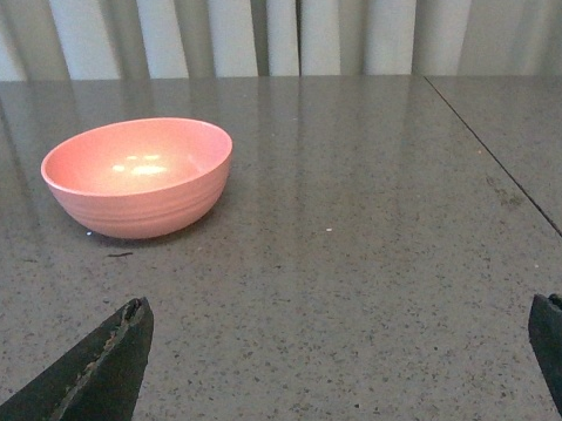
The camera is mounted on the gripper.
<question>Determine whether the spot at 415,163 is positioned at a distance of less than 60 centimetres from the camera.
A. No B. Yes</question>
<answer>B.</answer>
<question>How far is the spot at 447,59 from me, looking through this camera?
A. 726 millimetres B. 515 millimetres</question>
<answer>A.</answer>
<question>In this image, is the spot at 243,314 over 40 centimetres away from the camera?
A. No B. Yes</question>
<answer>A.</answer>
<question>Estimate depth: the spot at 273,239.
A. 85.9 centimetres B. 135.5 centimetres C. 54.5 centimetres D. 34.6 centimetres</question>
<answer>D.</answer>
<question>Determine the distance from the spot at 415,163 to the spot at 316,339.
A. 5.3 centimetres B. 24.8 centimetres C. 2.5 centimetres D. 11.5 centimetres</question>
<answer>B.</answer>
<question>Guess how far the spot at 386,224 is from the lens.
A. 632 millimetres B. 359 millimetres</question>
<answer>B.</answer>
